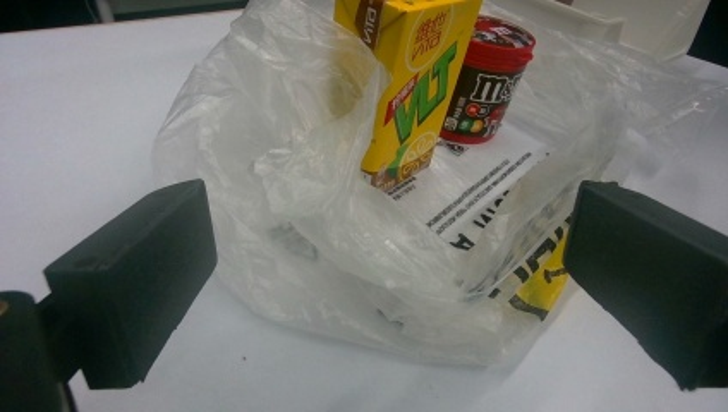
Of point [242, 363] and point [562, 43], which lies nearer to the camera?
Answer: Point [242, 363].
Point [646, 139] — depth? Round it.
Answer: Around 26cm.
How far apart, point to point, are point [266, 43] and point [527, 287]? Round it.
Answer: Around 17cm.
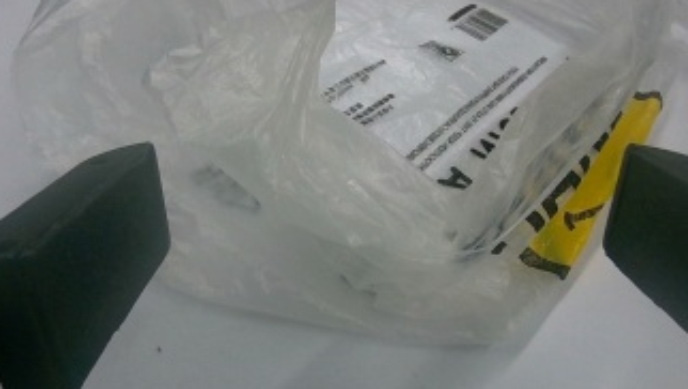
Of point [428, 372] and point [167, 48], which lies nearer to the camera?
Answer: Point [428, 372].
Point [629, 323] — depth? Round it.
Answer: Around 16cm.
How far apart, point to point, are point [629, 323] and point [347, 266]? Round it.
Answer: Around 10cm.
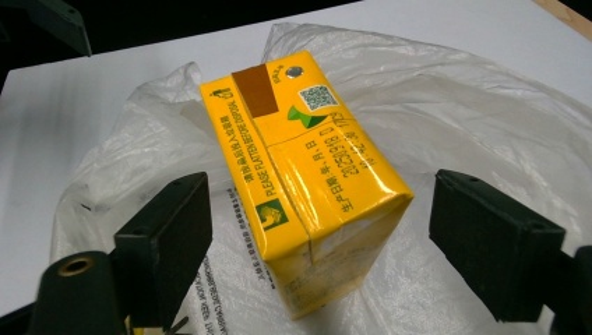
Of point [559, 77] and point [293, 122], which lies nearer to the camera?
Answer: Point [293, 122].
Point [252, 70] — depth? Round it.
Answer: Around 10cm.
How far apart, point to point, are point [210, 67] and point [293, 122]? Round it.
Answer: Around 21cm.
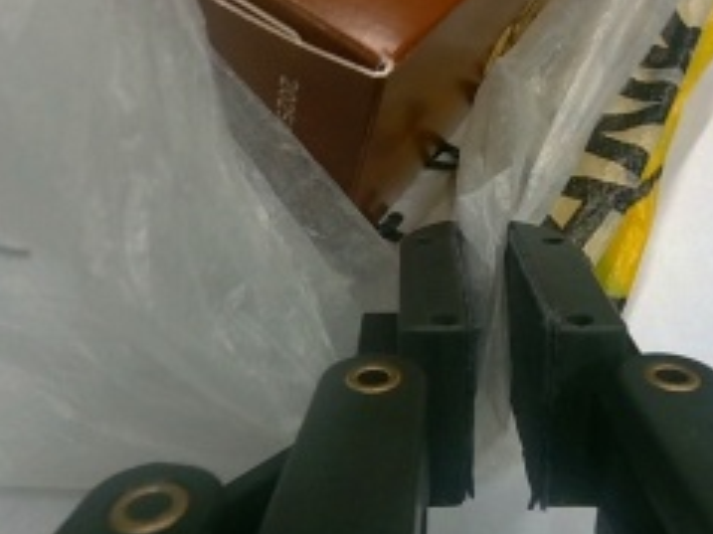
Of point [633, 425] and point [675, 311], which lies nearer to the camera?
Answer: Point [633, 425].
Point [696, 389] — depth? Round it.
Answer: Around 7cm.
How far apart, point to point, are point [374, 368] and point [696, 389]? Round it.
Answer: Around 4cm.
